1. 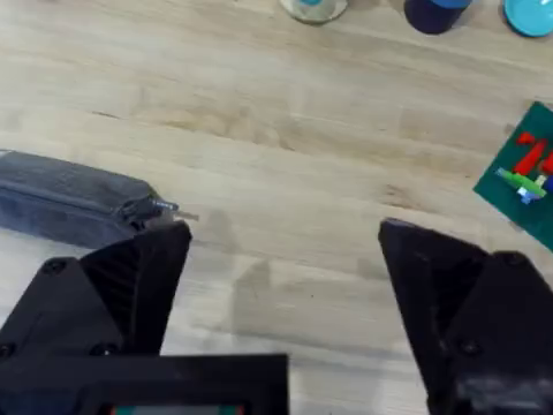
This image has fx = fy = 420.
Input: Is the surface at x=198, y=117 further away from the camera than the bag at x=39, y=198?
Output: yes
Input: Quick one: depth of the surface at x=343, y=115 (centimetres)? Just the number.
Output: 53.6
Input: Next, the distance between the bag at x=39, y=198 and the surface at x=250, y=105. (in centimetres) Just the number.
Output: 26.0
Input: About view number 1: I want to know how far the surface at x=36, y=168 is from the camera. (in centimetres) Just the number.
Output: 42.8
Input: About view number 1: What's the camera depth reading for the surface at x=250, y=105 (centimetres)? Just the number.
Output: 52.9
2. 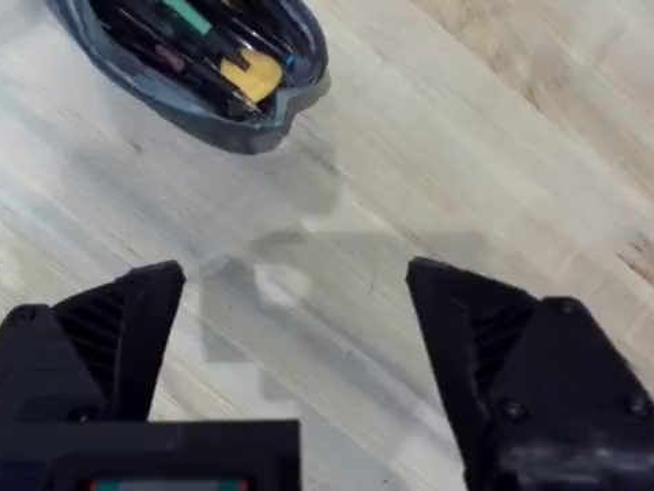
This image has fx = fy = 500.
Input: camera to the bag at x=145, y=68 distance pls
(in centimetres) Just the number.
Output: 31.2
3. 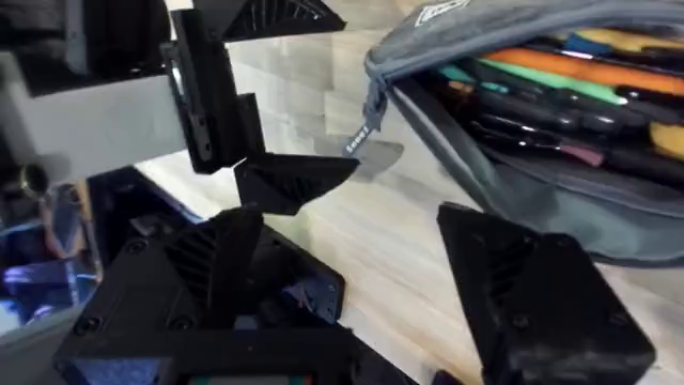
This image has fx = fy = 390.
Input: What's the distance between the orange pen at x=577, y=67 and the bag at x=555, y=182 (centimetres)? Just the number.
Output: 6.3
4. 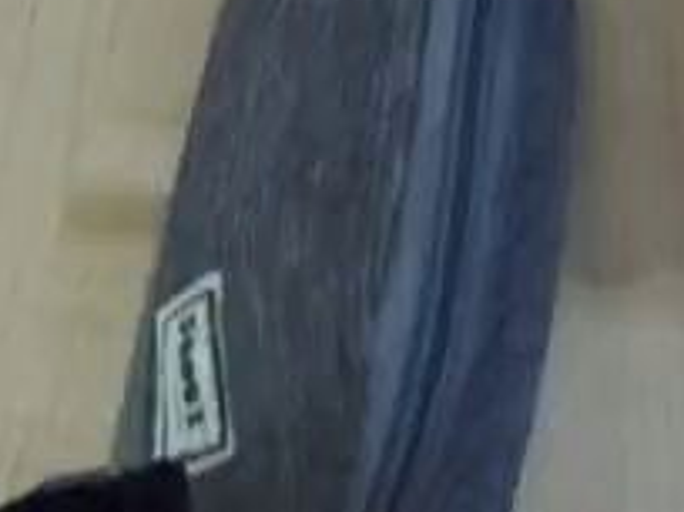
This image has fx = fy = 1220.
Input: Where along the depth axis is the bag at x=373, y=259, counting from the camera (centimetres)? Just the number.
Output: 19.4
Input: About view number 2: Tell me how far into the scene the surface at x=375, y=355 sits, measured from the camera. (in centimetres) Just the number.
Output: 38.3
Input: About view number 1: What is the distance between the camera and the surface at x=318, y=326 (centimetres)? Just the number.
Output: 48.1
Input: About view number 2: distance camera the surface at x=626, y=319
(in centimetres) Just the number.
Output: 40.1
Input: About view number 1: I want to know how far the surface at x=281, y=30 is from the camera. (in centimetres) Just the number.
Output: 55.4
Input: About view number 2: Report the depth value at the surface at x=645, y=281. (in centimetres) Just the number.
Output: 40.1
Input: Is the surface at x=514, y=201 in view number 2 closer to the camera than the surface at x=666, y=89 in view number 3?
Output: no
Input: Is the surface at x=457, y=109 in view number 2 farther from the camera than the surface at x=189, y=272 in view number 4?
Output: yes
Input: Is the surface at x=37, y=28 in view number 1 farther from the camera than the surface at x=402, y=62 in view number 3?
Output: yes
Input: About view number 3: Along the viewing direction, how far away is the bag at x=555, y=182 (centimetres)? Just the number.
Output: 22.4
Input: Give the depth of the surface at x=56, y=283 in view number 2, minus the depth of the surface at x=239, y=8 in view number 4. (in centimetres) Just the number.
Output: 6.7
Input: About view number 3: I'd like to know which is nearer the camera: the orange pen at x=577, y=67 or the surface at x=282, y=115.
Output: orange pen at x=577, y=67
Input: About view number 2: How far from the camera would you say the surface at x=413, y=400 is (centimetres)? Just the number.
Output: 38.8
